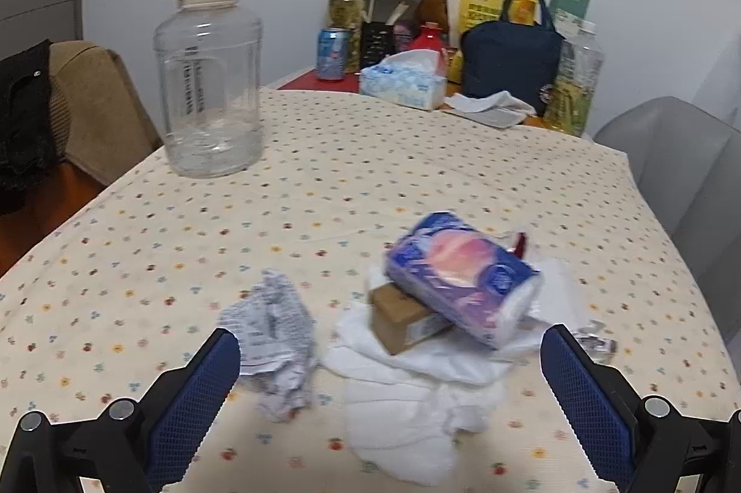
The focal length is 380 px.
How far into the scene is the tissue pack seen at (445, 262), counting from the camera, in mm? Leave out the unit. 189
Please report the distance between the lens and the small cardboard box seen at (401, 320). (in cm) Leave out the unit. 18.3
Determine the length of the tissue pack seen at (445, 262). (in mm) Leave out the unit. 75
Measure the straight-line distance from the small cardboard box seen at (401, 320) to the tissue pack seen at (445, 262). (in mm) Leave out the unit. 37
